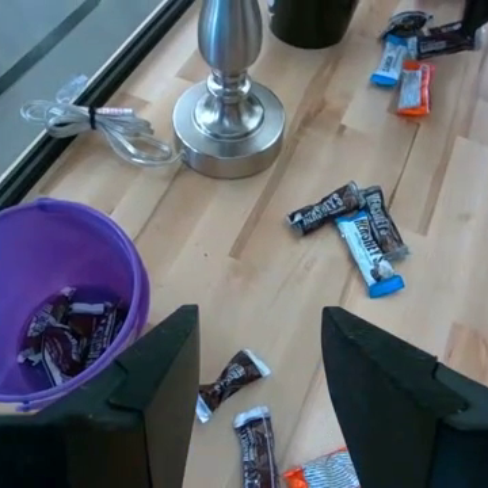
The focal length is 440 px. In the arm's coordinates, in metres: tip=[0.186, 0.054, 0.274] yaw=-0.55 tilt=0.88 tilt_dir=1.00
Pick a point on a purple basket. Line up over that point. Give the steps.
Purple basket: pixel (48, 246)
Spot straight below the gripper: (230, 451)
Offset right in the image ≈ -0.155 m
Offset up in the image ≈ 0.151 m
Image right, in the arm's axes = (cos(yaw), sin(yaw)) = (cos(-0.55), sin(-0.55)) = (0.853, -0.523)
Image up, in the arm's axes = (-sin(yaw), cos(yaw)) = (0.523, 0.853)
Move = offset right × image right + offset up × image up = -0.155 × (0.853, -0.523) + 0.151 × (0.523, 0.853) = (-0.053, 0.210) m
New position = tip + move = (0.186, 0.054) + (-0.053, 0.210) = (0.133, 0.264) m
Length of the move = √((-0.053)² + 0.210²) = 0.217 m
Lined up before the move (within 0.02 m)? 0.217 ≥ 0.02, so no
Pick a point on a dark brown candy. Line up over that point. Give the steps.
Dark brown candy: pixel (307, 218)
Spot straight below the gripper: (230, 451)
Offset right in the image ≈ 0.080 m
Offset up in the image ≈ 0.214 m
Image right, in the arm's axes = (cos(yaw), sin(yaw)) = (cos(-0.55), sin(-0.55)) = (0.853, -0.523)
Image up, in the arm's axes = (-sin(yaw), cos(yaw)) = (0.523, 0.853)
Move = offset right × image right + offset up × image up = 0.080 × (0.853, -0.523) + 0.214 × (0.523, 0.853) = (0.180, 0.141) m
New position = tip + move = (0.186, 0.054) + (0.180, 0.141) = (0.366, 0.195) m
Length of the move = √(0.180² + 0.141²) = 0.229 m
Lined up before the move (within 0.02 m)? 0.229 ≥ 0.02, so no
